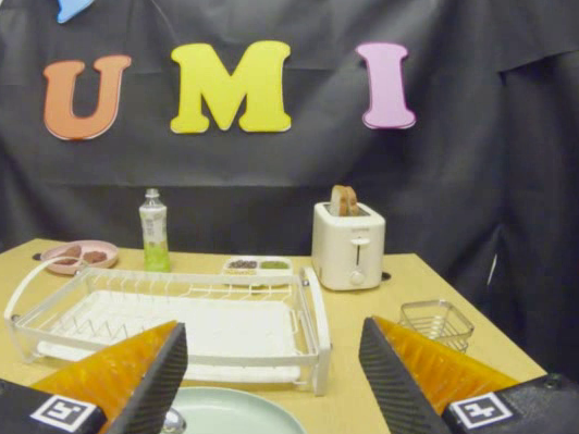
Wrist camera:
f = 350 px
How much distance separates the camera from the pink dish at [78, 257]? Give it in centimeters.
77.4 centimeters.
So how far is the pink dish at [78, 257] from the green-liquid bottle at [155, 232]? Give it in centimeters.
25.6 centimeters.
Find the depth of the white toaster at [348, 243]. Give it in centimeters.
66.2 centimeters.
When you look at this photo, can you tell me which of the two, the green-liquid bottle at [155, 232] or point [164, 274], is positioned farther away from the camera that took it?
The green-liquid bottle at [155, 232].
What is the depth value of point [274, 50]? Give it in centimeters.
93.3 centimeters.
From where this photo was taken, how far away is point [536, 184]? Give it in centimeters.
82.7 centimeters.
Of point [549, 114] and point [123, 313], which lies nearer to the camera?
Point [123, 313].
Less than 41 centimeters between the lens and point [341, 214]?
No.
